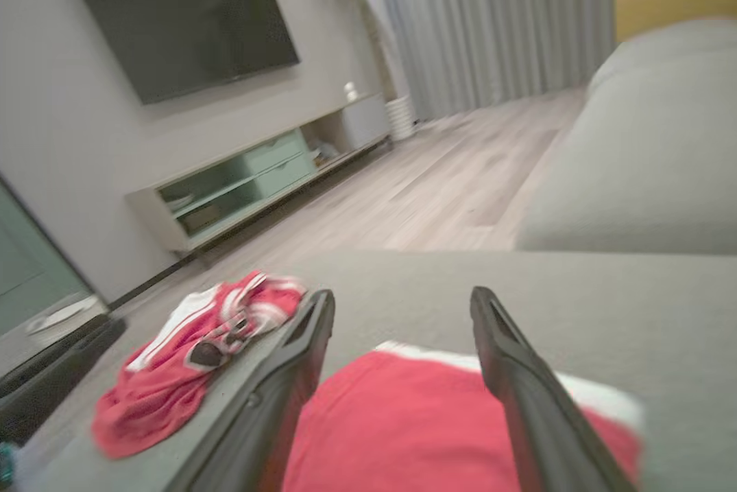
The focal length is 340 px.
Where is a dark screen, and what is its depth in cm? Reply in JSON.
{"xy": [192, 39], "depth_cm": 193.8}
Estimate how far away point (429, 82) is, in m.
3.67
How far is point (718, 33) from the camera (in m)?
1.27
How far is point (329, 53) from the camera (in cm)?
285.0
